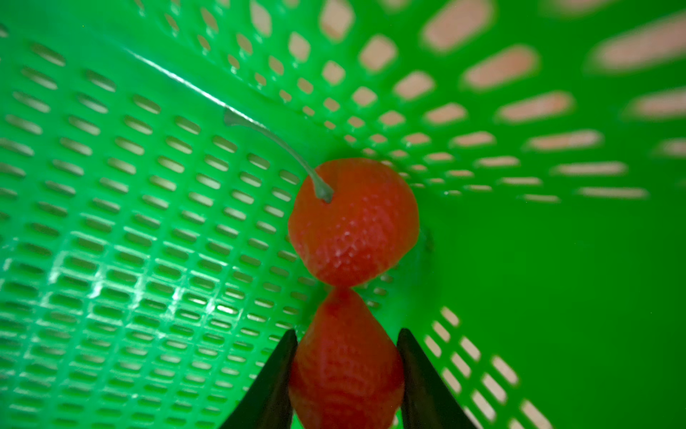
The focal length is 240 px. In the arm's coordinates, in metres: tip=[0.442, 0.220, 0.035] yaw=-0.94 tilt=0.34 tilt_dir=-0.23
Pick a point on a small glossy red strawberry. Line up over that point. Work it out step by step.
Small glossy red strawberry: pixel (345, 374)
Going straight down, the gripper lands at: (343, 347)
Offset right in the picture ≈ -0.004 m
Offset up in the picture ≈ 0.009 m, after correcting for the viewing angle (in raw pixels, the point is below the landing spot)
Picture right, in the arm's axes = (cos(yaw), sin(yaw)) = (cos(-0.94), sin(-0.94)) = (0.590, -0.808)
Picture up, in the arm's axes = (-sin(yaw), cos(yaw)) = (0.808, 0.590)
Move = offset right × picture right + offset up × picture up = -0.004 × (0.590, -0.808) + 0.009 × (0.808, 0.590) = (0.005, 0.009) m
Target = tip + move = (0.442, 0.220) + (0.005, 0.009) = (0.447, 0.229) m
Length of the move = √(0.005² + 0.009²) = 0.010 m
Lined up before the move (within 0.02 m)? 0.010 < 0.02, so yes
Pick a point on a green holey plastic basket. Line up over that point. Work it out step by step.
Green holey plastic basket: pixel (111, 222)
Going straight down, the gripper lands at: (343, 347)
Offset right in the picture ≈ -0.088 m
Offset up in the picture ≈ 0.044 m
Picture right, in the arm's axes = (cos(yaw), sin(yaw)) = (cos(-0.94), sin(-0.94)) = (0.590, -0.808)
Picture up, in the arm's axes = (-sin(yaw), cos(yaw)) = (0.808, 0.590)
Move = offset right × picture right + offset up × picture up = -0.088 × (0.590, -0.808) + 0.044 × (0.808, 0.590) = (-0.016, 0.097) m
Target = tip + move = (0.442, 0.220) + (-0.016, 0.097) = (0.426, 0.317) m
Length of the move = √((-0.016)² + 0.097²) = 0.098 m
Lined up before the move (within 0.02 m)? 0.098 ≥ 0.02, so no
